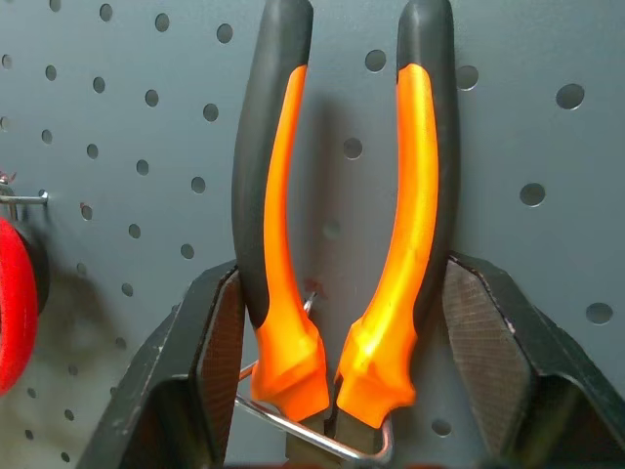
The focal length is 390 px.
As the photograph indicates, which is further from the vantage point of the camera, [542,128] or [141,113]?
[141,113]

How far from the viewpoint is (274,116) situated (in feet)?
0.271

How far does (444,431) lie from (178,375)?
86 mm

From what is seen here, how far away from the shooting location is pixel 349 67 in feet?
0.351

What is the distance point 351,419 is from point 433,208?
5.6cm

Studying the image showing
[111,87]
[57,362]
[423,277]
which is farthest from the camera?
[57,362]

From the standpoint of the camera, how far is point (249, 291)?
0.090 meters

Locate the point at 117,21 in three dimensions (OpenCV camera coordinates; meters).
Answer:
(-0.064, -0.072, 0.129)

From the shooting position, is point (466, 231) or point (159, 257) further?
point (159, 257)

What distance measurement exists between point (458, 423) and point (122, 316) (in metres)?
0.124

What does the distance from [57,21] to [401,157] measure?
0.137m

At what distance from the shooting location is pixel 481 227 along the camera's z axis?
0.101 metres

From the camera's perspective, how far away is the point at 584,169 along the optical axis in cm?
9.2

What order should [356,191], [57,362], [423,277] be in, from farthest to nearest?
[57,362], [356,191], [423,277]

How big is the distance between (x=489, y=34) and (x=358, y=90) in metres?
0.035

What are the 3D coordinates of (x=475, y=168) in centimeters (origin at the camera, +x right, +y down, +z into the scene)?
(4.4, -1.7, 10.0)

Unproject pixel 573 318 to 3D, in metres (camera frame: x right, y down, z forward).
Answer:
(0.069, 0.022, 0.098)

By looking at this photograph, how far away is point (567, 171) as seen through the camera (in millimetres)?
94

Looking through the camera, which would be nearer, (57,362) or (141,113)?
(141,113)

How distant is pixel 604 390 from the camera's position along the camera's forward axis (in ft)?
0.194

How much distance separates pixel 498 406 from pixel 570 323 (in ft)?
0.144

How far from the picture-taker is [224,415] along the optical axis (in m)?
0.076

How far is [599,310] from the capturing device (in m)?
0.096
